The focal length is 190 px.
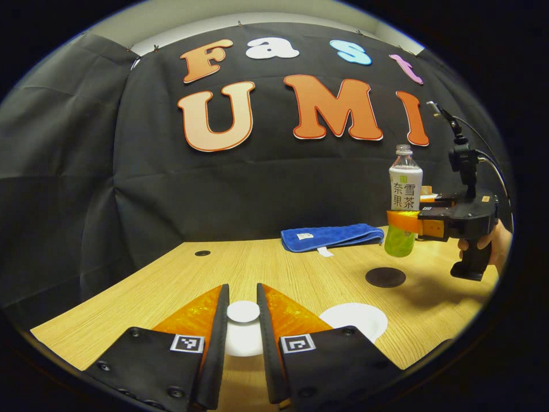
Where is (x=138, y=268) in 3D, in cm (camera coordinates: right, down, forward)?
(-58.7, 31.8, 59.7)

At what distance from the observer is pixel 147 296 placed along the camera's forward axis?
0.897ft

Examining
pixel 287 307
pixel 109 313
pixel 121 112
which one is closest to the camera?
pixel 287 307

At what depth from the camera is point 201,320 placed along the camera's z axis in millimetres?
84

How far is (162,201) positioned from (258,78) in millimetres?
677

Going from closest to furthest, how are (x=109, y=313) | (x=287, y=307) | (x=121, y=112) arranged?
(x=287, y=307)
(x=109, y=313)
(x=121, y=112)

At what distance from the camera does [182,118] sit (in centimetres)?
57.2

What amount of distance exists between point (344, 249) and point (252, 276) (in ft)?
1.03

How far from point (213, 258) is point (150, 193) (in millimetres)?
386

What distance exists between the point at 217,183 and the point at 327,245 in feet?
1.51

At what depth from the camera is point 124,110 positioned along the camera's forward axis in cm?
48.0

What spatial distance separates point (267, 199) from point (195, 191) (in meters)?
0.27

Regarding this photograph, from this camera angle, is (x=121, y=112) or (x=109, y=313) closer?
(x=109, y=313)

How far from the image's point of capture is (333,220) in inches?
26.65

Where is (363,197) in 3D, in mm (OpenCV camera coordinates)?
(347, -36, 650)

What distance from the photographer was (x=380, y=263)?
0.41 metres

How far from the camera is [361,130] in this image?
1.885 ft

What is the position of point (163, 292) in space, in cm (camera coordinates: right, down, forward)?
(-23.2, 21.8, 30.4)

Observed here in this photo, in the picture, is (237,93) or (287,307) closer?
(287,307)

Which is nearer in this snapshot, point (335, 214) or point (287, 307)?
point (287, 307)

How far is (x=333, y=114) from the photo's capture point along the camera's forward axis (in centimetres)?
56.8

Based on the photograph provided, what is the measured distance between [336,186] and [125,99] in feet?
3.26

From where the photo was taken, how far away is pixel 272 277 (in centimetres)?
41.5
